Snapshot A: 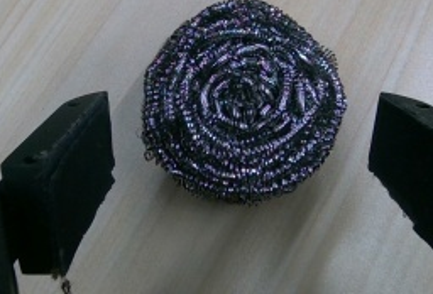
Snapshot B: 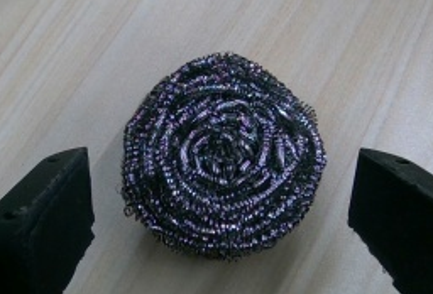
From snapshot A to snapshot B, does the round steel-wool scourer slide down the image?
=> yes
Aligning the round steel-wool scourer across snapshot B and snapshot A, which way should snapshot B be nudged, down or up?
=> up
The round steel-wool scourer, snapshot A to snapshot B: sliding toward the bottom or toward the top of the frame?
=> toward the bottom
